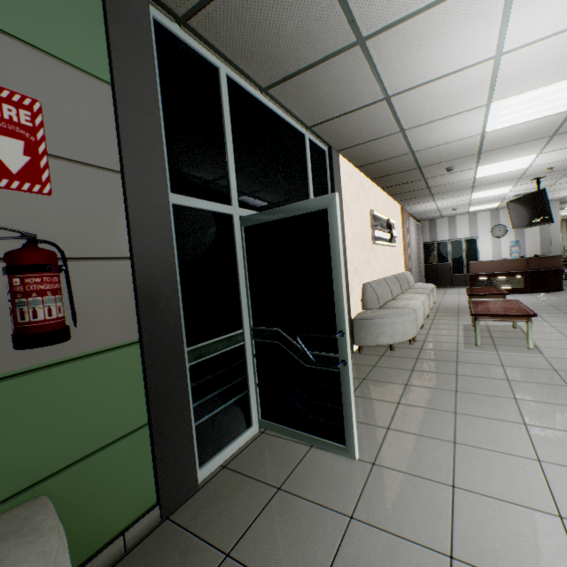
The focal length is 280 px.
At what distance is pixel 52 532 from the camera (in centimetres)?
103

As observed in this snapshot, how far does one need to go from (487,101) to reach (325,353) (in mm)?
3745

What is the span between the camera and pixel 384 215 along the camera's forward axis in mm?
7434

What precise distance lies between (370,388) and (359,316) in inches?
59.6

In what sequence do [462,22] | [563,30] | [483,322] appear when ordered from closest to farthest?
[462,22]
[563,30]
[483,322]

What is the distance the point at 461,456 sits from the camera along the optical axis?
6.77 feet

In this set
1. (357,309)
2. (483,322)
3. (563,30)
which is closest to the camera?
(563,30)

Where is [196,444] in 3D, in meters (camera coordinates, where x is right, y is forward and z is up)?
(-0.62, 2.02, -1.15)

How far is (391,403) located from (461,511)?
4.29ft

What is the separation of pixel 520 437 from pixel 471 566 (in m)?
1.33

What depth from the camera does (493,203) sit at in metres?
10.6

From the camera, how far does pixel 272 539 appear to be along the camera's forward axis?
1.55 meters

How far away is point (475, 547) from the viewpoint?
1.42 metres

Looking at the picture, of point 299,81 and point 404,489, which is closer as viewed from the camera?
point 404,489

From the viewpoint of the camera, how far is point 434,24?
2.24 m

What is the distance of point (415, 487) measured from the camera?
5.97ft

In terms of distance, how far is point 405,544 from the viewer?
146 cm

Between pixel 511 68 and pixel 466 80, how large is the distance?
1.30ft

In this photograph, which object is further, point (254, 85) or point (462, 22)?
point (254, 85)

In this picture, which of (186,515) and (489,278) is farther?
(489,278)

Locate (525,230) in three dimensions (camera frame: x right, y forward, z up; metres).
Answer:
(10.10, 11.81, 2.20)

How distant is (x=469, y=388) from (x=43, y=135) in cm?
408

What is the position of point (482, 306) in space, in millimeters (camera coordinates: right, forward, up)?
(3538, 5043, -402)
